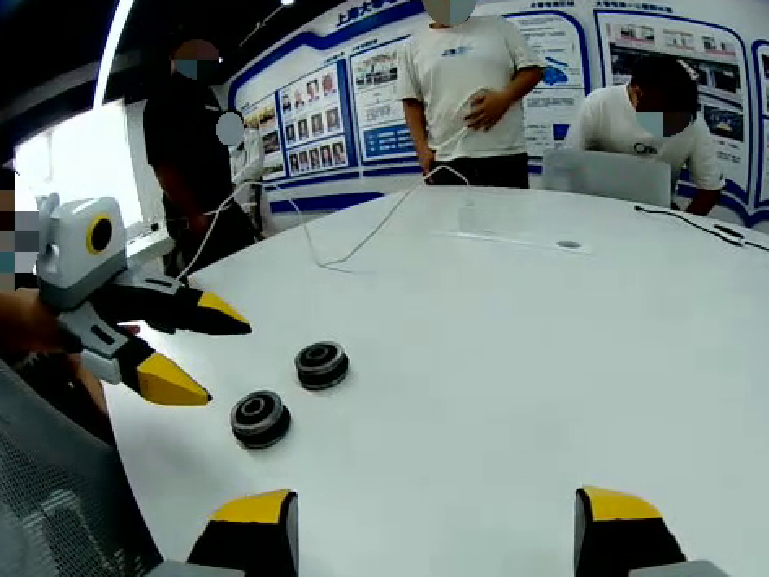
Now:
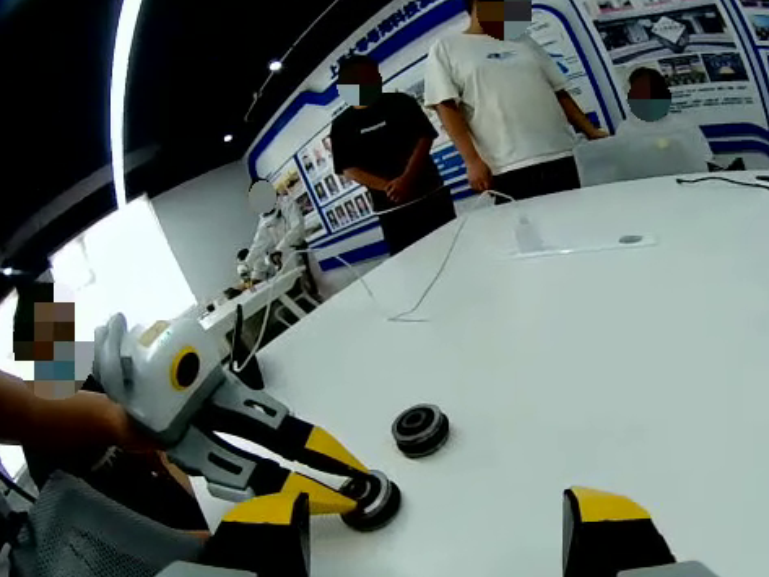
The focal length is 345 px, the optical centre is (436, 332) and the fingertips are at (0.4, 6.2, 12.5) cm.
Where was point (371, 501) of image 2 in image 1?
[260, 419]
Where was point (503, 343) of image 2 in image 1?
[417, 306]
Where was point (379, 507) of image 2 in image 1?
[266, 427]
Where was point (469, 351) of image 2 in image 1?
[384, 306]
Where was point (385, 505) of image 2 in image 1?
[273, 426]
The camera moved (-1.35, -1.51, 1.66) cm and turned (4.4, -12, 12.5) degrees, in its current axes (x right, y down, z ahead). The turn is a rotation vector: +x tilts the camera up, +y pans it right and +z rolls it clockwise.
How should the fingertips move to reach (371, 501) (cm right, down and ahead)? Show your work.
Same point in image 1: (260, 419)
Lens distortion: too large to triangulate
Depth ≈ 19.4 cm
Right of the camera ≈ -4.0 cm
Down from the camera ≈ 10.5 cm
From the fingertips = (right, down, depth) - fingertips = (-4.0, 10.5, 19.4) - (0.4, 6.2, 12.5) = (-4.4, 4.3, 6.9) cm
Between the fingers? no
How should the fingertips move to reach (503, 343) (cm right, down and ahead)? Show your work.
Same point in image 1: (417, 306)
Lens distortion: small
With the camera's turn undone = (417, 306) rotated by (-4.4, 12, -12.5) degrees = (487, 329)
Disparity in x = 487 - 503 = -16 px
Pixels from centre = 487 - 436 = 51 px
Depth = (focal length · move right - pixels from centre · move ahead) / disparity = (345 · (-1.35) - 51 · 1.66) / (-16) = (-465.75 - 84.66) / (-16) = -550.41 / (-16) = 34.4 cm
Right of the camera = (x - centre x) · depth / focal length = (503 - 436) · 34.4 / 345 = 6.7 cm
Down from the camera = (y - centre y) · depth / focal length = (343 - 332) · 34.4 / 345 = 1.1 cm
From the fingertips = (right, down, depth) - fingertips = (6.7, 1.1, 34.4) - (0.4, 6.2, 12.5) = (6.3, -5.1, 21.9) cm
Between the fingers? no
